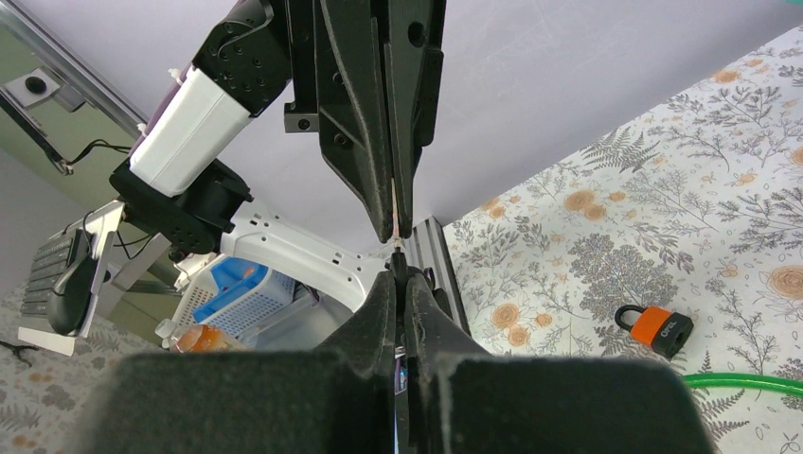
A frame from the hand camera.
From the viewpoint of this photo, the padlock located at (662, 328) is 410 mm away.
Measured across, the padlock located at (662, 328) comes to 42 mm.
